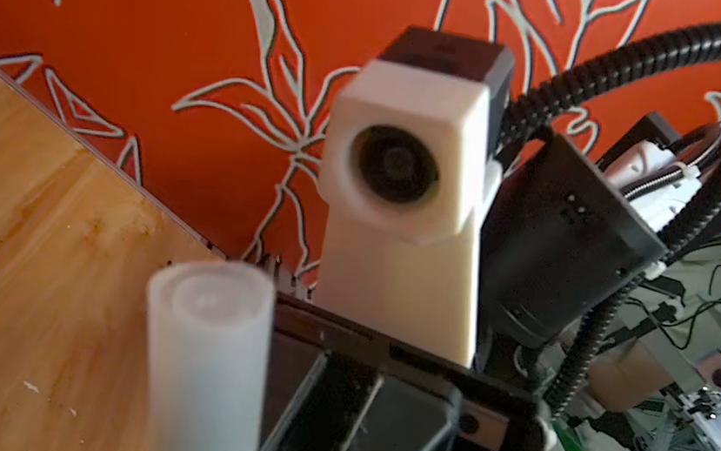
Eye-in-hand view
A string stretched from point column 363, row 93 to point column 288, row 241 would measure 65.5 cm.
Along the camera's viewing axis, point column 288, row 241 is 77.6 cm out.
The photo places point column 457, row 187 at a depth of 13.0 cm.
